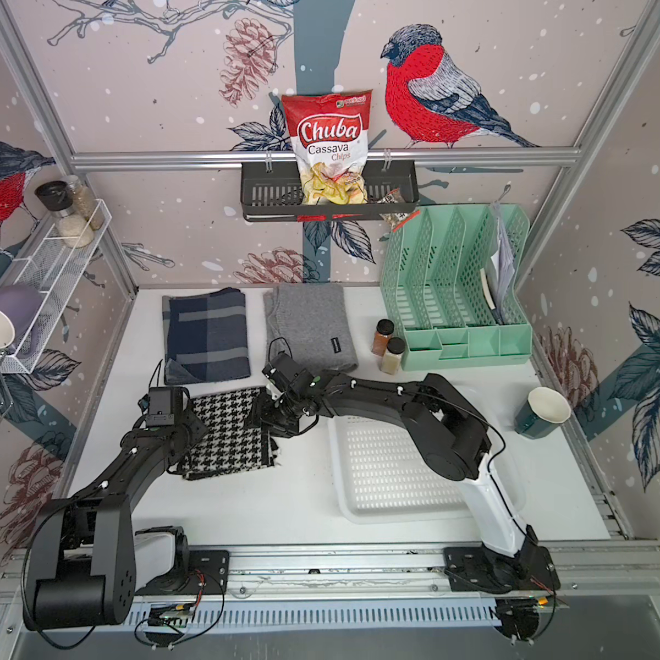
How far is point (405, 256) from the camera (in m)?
1.166
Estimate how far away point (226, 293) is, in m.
1.196
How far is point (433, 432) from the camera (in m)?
0.554
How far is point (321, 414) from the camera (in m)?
0.721
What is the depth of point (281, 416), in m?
0.819
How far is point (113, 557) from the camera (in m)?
0.419
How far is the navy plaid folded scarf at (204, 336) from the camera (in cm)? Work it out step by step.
Physical size: about 23.0 cm
Opposite edges: (162, 339), (247, 333)
Size in pixels = sqrt((247 - 162)^2 + (339 - 333)^2) = 85 px
Focal length: about 400 px
Depth = focal length * physical size / size in pixels = 400 * 23.0 / 85 = 108.2 cm
